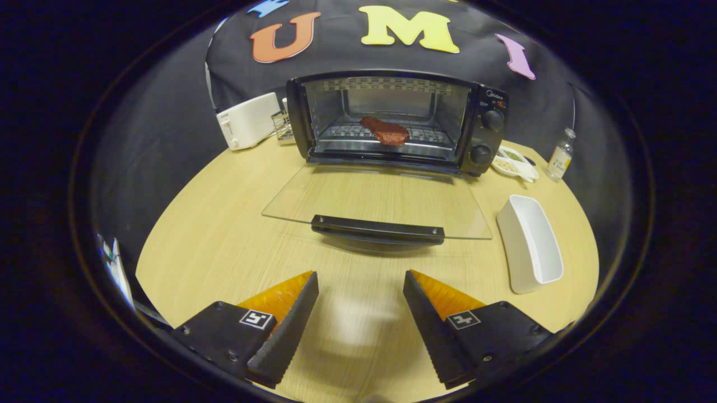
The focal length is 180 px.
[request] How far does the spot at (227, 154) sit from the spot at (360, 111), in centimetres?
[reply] 47.0
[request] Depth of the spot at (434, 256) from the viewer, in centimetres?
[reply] 18.7
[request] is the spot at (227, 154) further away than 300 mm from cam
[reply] Yep.
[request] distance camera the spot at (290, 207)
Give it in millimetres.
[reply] 254
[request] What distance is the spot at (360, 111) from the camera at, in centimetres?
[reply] 43.4
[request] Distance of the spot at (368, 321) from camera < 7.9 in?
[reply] Yep.
